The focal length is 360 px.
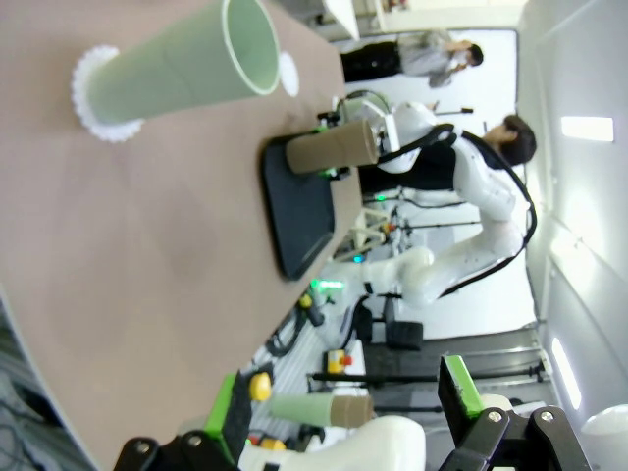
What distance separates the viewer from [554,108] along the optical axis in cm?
272.1

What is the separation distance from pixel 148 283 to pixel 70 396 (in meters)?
0.146

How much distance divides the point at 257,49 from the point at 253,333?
0.407 m

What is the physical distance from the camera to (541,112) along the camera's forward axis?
3.067 m

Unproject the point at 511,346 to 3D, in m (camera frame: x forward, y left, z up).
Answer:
(3.702, -2.475, -1.249)

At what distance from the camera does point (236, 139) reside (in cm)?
51.4

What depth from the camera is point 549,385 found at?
123.37 inches

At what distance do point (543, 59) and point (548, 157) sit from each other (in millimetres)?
1047

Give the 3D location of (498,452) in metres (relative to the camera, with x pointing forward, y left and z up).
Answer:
(0.079, -0.055, -0.059)

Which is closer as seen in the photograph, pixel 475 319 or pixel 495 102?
pixel 495 102

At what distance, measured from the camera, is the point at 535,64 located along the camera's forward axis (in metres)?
2.861

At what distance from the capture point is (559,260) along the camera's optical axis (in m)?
3.141

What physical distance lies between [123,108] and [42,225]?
0.119 meters

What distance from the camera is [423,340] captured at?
4019 mm

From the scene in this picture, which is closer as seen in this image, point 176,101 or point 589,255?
point 176,101

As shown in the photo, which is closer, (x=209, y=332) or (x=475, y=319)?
(x=209, y=332)

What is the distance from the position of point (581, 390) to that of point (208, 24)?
4006 mm

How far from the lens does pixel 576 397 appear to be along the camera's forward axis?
2.605 meters

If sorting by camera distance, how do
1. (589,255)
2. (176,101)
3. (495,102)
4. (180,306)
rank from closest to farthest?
(176,101) < (180,306) < (589,255) < (495,102)

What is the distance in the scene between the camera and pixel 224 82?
217 mm

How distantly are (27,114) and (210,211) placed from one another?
26.7 cm

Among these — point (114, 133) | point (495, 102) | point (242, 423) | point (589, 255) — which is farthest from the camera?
point (495, 102)

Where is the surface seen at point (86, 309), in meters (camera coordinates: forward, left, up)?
(0.272, 0.196, -0.059)
